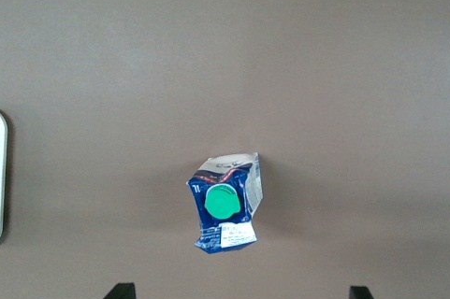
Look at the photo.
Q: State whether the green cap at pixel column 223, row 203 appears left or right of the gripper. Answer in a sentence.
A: Measured against the claw, the green cap at pixel column 223, row 203 lies left.
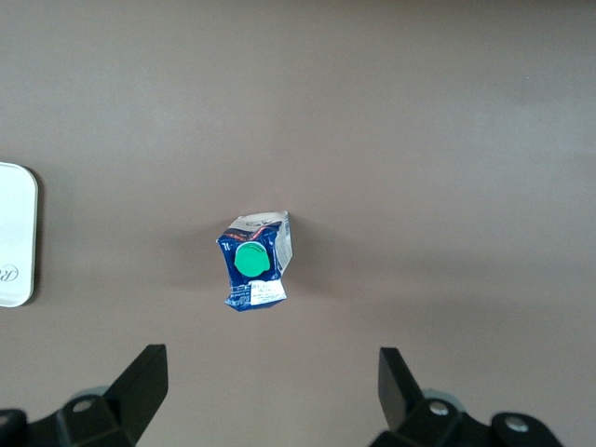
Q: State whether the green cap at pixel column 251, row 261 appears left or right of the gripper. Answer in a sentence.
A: Measured against the claw, the green cap at pixel column 251, row 261 lies left.
